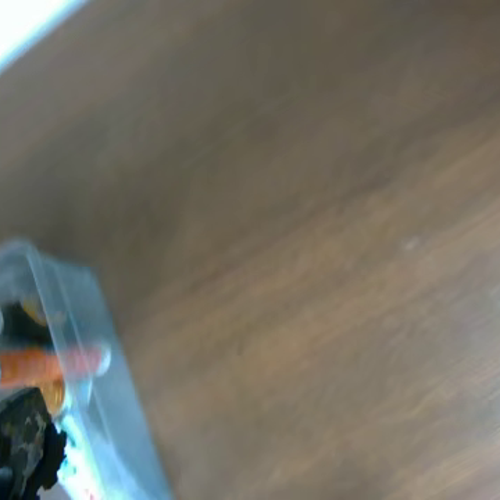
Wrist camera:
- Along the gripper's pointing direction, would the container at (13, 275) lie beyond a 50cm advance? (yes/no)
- No.
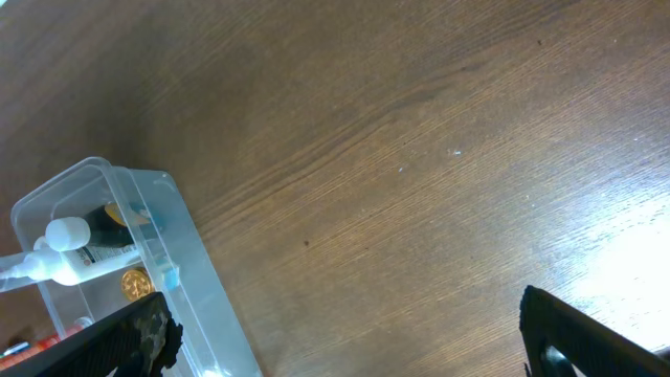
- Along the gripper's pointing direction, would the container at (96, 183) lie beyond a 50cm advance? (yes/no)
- No.
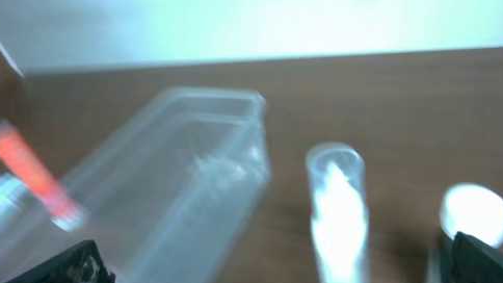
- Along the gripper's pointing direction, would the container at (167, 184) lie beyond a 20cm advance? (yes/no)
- Yes.
